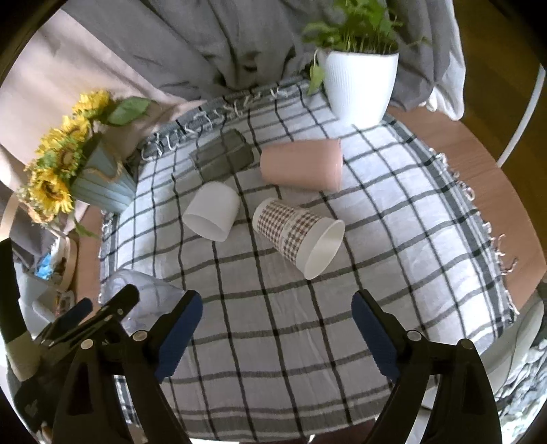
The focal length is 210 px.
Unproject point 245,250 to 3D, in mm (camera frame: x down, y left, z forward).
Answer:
(21, 42, 283)

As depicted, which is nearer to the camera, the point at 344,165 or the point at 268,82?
the point at 344,165

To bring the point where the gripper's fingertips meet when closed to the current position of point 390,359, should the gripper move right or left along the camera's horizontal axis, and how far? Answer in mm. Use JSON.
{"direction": "right", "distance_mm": 43}

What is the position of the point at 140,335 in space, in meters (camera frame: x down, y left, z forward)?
(0.042, 0.057, 0.068)

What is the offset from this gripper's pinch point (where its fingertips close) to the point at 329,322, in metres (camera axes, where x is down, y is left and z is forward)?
(0.065, -0.060, 0.093)

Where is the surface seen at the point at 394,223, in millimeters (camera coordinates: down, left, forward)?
(-15, -156, 249)

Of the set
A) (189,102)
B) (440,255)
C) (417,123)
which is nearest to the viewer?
(440,255)

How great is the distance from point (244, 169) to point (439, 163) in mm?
333

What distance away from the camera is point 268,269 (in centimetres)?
26.5

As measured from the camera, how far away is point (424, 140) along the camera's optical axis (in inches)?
11.63

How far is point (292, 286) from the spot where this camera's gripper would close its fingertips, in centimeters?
12.4

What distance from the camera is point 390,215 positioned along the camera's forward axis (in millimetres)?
254

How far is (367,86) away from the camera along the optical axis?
0.241m

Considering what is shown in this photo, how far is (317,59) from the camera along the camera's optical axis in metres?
0.248

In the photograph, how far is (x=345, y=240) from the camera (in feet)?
0.844

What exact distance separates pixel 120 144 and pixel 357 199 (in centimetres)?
51.5

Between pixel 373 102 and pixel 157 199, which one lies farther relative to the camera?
pixel 157 199

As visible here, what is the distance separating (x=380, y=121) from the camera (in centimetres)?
32.7

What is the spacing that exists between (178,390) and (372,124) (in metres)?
0.548

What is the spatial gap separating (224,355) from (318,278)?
15.5 centimetres

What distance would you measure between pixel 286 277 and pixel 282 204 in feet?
0.292

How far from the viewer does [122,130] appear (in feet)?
1.125

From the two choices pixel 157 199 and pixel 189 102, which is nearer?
pixel 157 199

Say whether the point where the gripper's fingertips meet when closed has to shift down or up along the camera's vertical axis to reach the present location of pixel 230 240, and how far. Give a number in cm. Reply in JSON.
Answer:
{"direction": "up", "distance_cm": 2.8}

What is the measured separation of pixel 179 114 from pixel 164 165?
132 millimetres

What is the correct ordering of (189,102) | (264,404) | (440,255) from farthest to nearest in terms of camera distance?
(189,102), (440,255), (264,404)

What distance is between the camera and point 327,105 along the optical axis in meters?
0.373
